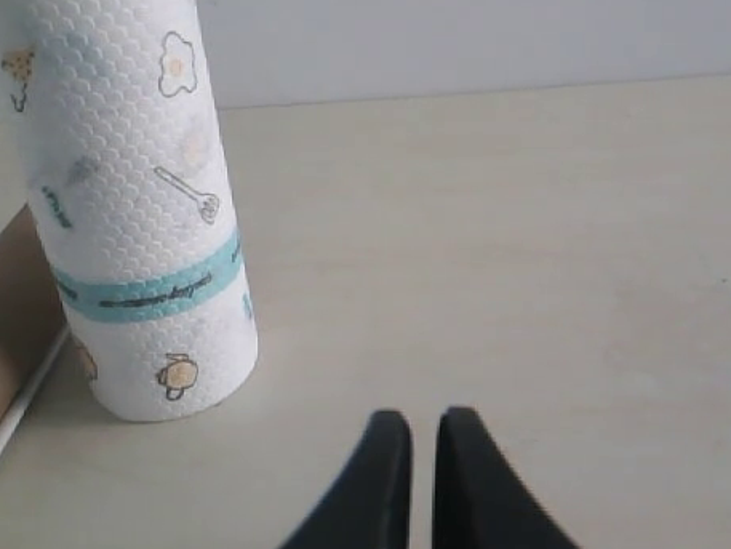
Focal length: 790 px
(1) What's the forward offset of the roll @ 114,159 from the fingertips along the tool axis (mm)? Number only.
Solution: 195
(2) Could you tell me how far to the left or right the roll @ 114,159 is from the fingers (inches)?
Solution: left 4.6
